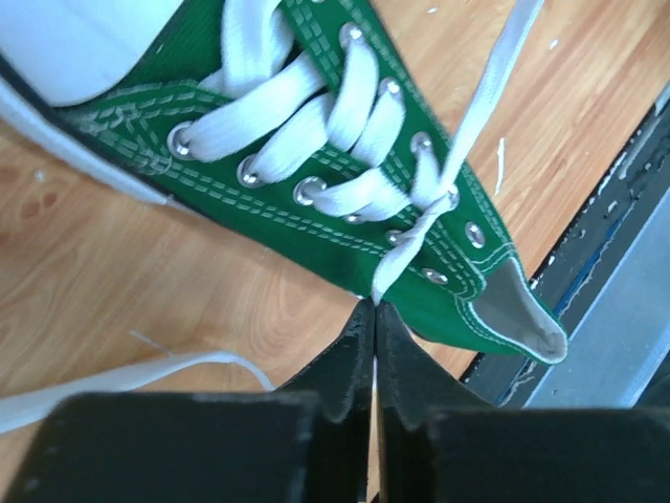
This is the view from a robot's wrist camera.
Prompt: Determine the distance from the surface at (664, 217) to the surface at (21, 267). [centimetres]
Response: 53.6 cm

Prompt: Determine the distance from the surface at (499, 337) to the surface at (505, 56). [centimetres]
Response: 11.6 cm

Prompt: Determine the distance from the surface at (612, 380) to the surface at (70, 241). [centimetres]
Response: 63.8 cm

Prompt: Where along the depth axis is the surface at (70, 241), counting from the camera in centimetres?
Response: 14.2 cm

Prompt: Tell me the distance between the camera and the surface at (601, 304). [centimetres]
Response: 42.7 cm

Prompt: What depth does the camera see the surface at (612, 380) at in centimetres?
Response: 56.3 cm

